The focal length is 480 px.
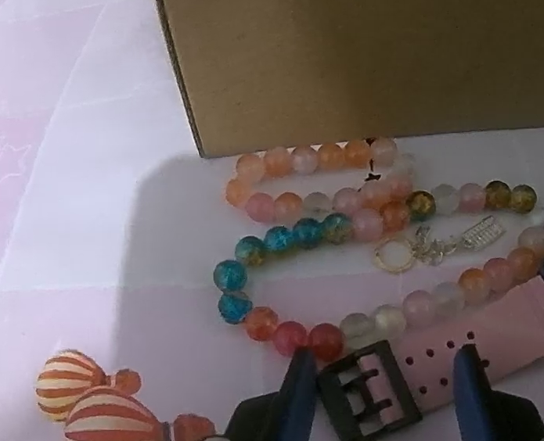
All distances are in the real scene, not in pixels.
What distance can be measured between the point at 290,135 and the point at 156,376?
0.297 ft

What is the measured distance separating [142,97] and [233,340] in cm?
11.6

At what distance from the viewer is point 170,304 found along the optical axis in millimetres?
143

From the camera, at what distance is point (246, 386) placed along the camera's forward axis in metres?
0.127

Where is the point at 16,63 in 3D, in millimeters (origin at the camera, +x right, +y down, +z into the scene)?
(-148, -86, 233)

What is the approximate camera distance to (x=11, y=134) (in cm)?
19.9

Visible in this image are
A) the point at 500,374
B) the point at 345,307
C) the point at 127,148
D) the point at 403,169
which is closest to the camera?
the point at 500,374

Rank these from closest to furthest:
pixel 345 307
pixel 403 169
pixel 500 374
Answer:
pixel 500 374, pixel 345 307, pixel 403 169

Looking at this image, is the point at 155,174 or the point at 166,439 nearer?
the point at 166,439

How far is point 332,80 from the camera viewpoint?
14.5cm

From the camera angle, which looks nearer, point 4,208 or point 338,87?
point 338,87

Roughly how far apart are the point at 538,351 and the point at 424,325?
0.110 feet

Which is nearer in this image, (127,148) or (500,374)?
(500,374)

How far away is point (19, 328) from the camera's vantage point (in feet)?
0.477

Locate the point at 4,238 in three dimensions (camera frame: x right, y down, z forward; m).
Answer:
(-0.106, 0.005, 0.167)

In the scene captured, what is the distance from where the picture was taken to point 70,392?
0.431 ft

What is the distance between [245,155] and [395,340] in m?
0.080

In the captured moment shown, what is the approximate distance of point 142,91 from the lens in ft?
0.657

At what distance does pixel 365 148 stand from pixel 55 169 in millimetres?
123

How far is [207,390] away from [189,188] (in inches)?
2.77

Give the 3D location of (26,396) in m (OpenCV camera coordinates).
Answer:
(-0.082, 0.053, 0.132)

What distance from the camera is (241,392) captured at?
0.126m

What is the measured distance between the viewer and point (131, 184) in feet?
0.561
